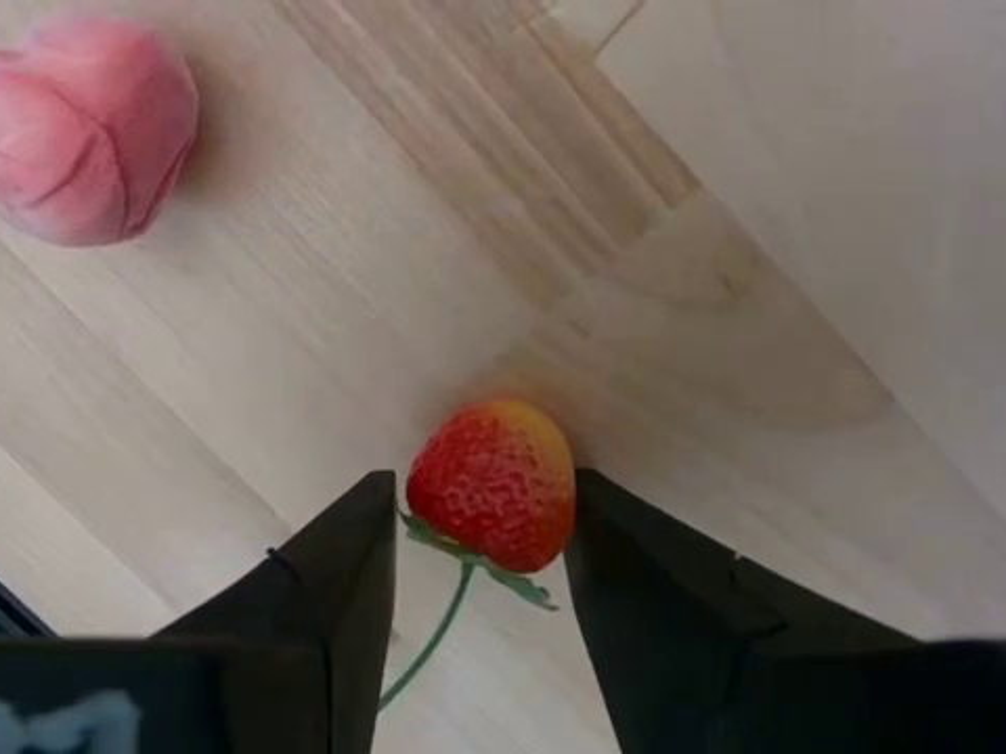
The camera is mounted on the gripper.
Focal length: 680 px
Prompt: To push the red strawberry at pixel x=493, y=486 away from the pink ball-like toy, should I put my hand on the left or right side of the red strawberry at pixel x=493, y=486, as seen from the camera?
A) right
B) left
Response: B) left

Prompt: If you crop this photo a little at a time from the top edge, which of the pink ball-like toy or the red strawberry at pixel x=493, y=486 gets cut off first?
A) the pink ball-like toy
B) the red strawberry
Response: A) the pink ball-like toy

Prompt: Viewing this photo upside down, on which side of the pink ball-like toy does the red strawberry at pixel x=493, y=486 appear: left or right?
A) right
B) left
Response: B) left

